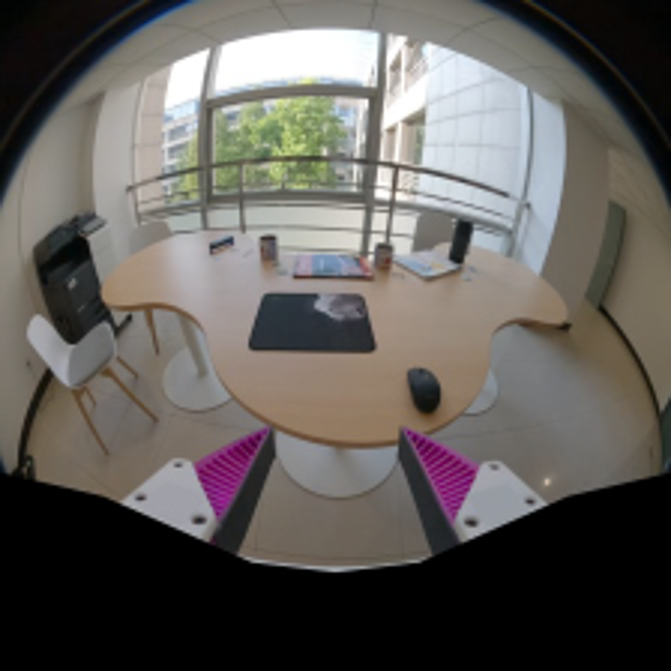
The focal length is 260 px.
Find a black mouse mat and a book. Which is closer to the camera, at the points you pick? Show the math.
Black mouse mat: at (313, 322), depth ≈ 66.8 cm
Book: at (331, 265), depth ≈ 93.5 cm
Depths: 66.8 < 93.5
Closer to the camera: black mouse mat
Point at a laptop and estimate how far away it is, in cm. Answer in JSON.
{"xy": [429, 265], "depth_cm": 100.5}
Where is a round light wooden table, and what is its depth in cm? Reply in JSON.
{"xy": [211, 316], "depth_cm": 66.7}
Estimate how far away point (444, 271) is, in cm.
97.2
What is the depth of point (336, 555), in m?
0.764
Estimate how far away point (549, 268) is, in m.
1.667
